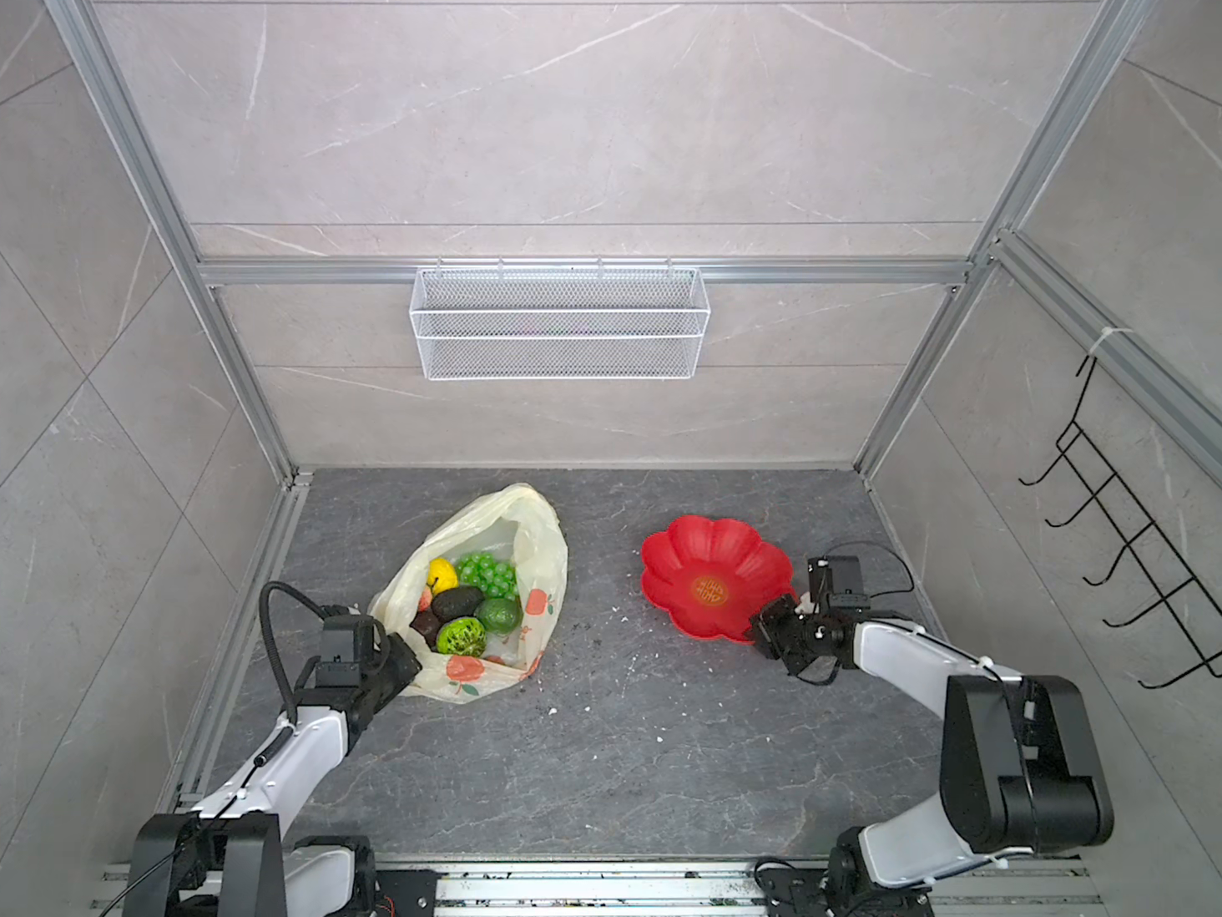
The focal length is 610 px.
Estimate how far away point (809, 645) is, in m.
0.796
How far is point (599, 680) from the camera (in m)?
0.943
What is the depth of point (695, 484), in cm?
121.2
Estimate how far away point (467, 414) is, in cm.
116.5
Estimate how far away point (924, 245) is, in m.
0.925
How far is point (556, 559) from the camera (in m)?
0.969
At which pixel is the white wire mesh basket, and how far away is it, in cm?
(477, 321), 91.8 cm
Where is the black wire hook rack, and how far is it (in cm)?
(1127, 524), 72.4 cm
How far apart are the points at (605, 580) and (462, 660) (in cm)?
29.4
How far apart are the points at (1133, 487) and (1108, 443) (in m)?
0.068
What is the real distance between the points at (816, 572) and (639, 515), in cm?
41.8
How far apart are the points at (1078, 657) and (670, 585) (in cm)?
53.9
